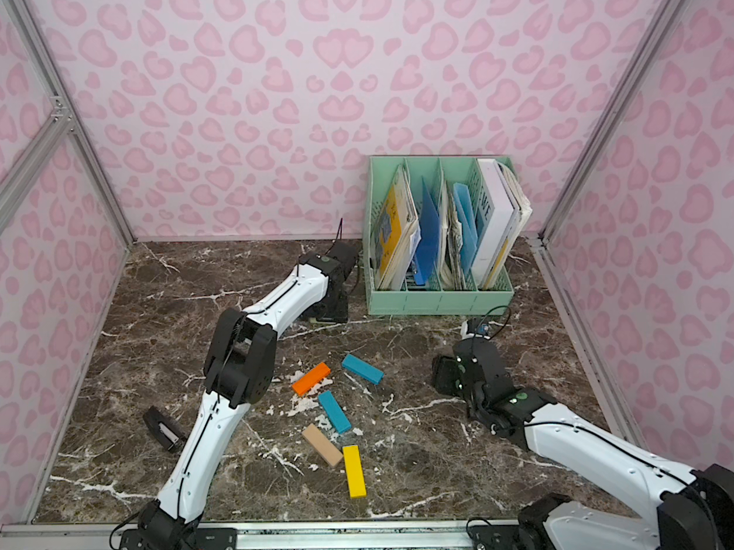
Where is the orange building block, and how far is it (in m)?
(311, 378), 0.960 m
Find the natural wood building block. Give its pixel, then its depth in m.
(328, 451), 0.856 m
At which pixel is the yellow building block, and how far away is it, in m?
(356, 478), 0.820 m
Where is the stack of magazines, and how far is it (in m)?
(450, 229), 0.927 m
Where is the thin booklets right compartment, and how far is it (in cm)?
(518, 192), 95.1 cm
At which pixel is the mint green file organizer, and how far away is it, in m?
(446, 224), 0.934 m
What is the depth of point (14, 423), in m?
0.83
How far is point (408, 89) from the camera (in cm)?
95.2
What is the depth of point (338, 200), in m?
1.18
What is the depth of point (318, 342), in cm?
102.1
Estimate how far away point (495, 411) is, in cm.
63.9
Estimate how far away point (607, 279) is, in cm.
104.7
